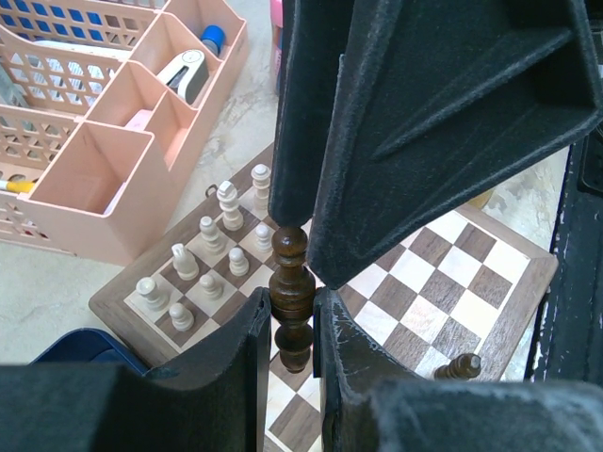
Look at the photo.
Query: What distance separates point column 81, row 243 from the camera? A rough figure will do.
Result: 0.34 m
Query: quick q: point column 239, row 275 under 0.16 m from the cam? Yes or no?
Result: No
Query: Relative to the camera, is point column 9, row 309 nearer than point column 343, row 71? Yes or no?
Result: No
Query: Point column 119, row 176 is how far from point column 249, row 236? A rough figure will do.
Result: 0.15 m
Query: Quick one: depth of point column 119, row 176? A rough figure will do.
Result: 0.40 m
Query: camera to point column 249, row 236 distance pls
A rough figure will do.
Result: 0.36 m
